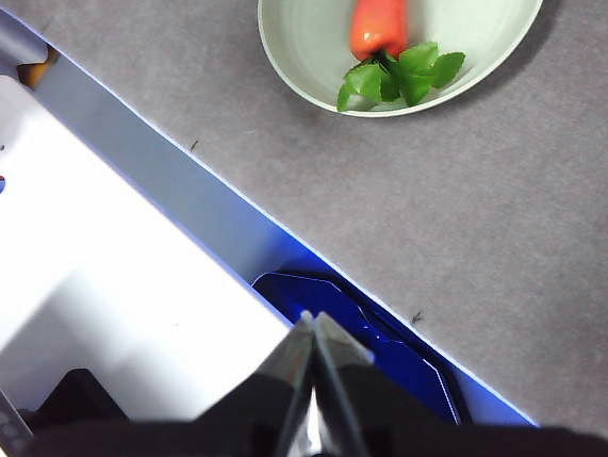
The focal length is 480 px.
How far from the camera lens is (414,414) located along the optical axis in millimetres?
81

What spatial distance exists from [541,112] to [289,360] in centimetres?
27.5

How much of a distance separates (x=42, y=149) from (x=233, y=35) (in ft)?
0.677

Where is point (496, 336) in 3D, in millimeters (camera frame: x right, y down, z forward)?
(116, 65, 286)

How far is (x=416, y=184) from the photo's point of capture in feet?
1.057

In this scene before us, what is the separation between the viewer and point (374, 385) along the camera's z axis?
9.2 cm

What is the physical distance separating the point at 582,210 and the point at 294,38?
0.788 ft

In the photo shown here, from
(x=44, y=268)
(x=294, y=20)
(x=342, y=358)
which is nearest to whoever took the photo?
(x=342, y=358)

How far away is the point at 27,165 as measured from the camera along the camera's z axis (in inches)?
17.63

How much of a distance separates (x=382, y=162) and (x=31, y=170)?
0.322 m

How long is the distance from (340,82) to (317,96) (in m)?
0.024

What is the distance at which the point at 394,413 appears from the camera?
0.268ft

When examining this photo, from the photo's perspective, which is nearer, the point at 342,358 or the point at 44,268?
the point at 342,358

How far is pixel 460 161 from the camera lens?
1.037 feet

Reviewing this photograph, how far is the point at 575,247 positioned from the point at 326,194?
0.161 meters

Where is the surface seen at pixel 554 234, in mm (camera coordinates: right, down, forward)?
(151, 4, 288)

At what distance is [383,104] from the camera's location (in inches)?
13.33

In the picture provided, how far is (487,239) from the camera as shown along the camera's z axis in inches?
11.80

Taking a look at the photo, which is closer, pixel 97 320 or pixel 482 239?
pixel 482 239

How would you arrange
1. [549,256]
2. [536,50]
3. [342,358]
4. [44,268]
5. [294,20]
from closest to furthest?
[342,358] < [549,256] < [536,50] < [294,20] < [44,268]

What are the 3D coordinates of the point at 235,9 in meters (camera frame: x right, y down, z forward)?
(-0.056, -0.181, 0.402)

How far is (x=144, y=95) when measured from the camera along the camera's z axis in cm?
41.1

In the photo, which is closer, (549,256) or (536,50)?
(549,256)
